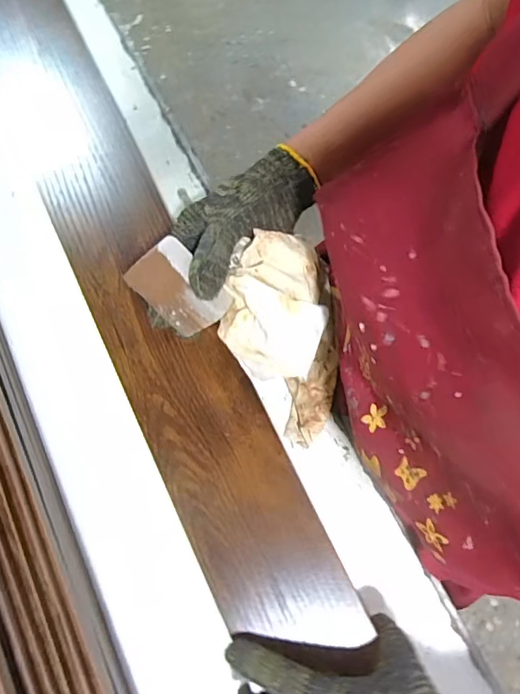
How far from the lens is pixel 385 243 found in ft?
0.91

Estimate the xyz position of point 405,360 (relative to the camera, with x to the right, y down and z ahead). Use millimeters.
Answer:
(75, 7, 261)

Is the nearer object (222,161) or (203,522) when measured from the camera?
(203,522)

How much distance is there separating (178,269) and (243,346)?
0.07 m

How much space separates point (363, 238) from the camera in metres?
0.29

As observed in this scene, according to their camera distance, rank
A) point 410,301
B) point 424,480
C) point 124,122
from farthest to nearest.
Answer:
point 124,122 > point 424,480 > point 410,301

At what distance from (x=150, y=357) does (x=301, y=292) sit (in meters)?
0.15

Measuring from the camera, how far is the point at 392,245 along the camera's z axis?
27.4 centimetres

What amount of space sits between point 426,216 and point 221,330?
0.18 metres

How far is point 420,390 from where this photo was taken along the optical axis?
0.809 ft

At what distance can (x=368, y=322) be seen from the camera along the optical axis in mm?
286

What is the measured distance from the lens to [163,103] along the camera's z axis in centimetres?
56.5

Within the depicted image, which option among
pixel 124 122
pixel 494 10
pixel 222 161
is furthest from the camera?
pixel 222 161

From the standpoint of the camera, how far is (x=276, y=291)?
362 mm

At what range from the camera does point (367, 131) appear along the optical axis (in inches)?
15.45

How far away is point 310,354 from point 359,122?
184 millimetres

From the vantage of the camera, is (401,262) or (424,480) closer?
(401,262)

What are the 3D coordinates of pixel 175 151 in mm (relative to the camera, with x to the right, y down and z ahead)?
(-89, -206, 536)

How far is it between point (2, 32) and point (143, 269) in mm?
337

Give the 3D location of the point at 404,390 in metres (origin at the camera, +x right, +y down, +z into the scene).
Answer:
(0.073, 0.022, 0.258)

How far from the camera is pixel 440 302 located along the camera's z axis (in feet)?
0.79

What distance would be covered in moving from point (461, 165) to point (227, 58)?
5.622 feet

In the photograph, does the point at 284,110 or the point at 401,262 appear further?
the point at 284,110
